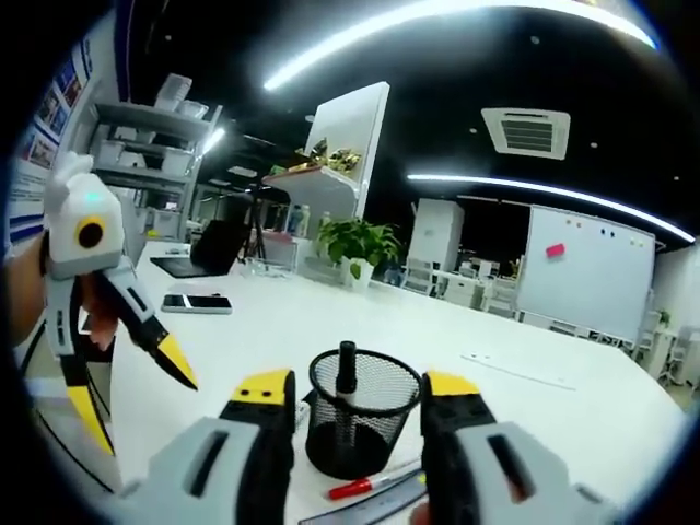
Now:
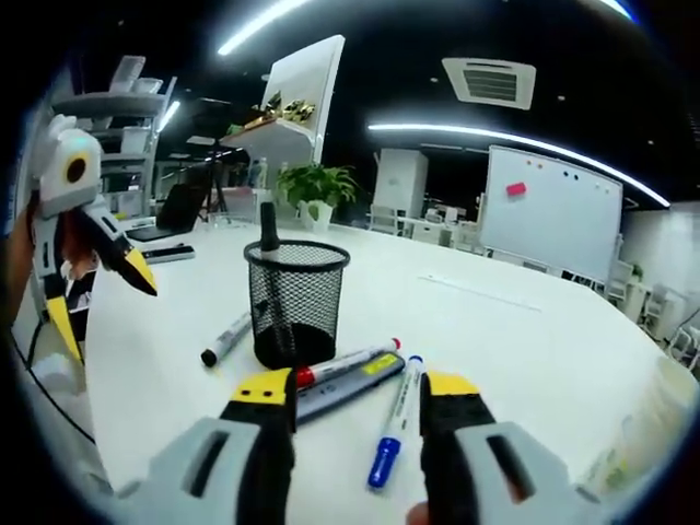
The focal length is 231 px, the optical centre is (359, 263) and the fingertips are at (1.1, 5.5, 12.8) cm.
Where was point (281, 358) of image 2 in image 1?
[337, 459]
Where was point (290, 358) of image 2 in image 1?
[347, 463]
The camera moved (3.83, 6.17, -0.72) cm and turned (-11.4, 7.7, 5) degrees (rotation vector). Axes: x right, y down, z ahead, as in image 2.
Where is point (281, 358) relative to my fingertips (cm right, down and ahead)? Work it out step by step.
Same point in image 1: (337, 459)
Lens distortion: too large to triangulate
Estimated depth: about 16.8 cm
Right of the camera: about -6.3 cm
Down from the camera: about 7.7 cm
Offset = (right, down, depth) - fingertips = (-6.3, 7.7, 16.8) - (1.1, 5.5, 12.8) = (-7.4, 2.2, 4.0) cm
Would closing now pinch that exact spot? no
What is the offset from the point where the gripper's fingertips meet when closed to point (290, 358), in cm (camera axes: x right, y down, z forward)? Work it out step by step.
Same point in image 1: (347, 463)
Lens distortion: too large to triangulate
Estimated depth: about 17.0 cm
Right of the camera: about -5.6 cm
Down from the camera: about 7.7 cm
Offset = (right, down, depth) - fingertips = (-5.6, 7.7, 17.0) - (1.1, 5.5, 12.8) = (-6.7, 2.2, 4.2) cm
Would closing now pinch that exact spot? no
